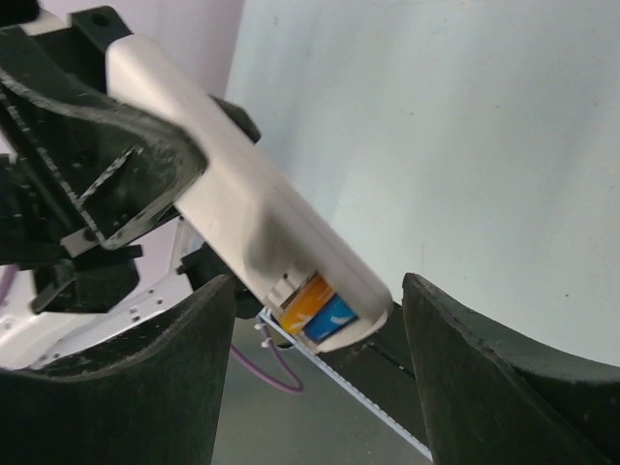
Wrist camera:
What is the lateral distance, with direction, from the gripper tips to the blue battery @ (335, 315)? 0.6 cm right.
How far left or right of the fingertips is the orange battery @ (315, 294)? 0.1 cm left.
